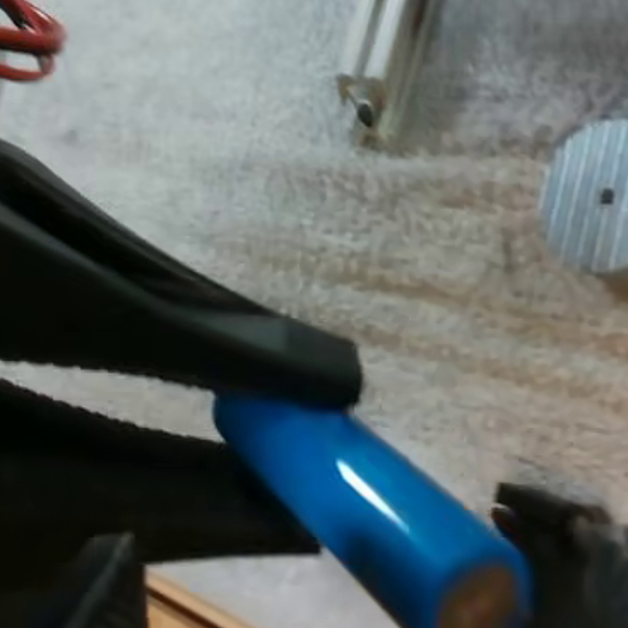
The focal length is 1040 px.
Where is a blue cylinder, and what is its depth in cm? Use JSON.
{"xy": [445, 574], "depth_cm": 13.5}
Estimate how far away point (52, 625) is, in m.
0.093
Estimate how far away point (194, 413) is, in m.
0.475
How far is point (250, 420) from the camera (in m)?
0.169
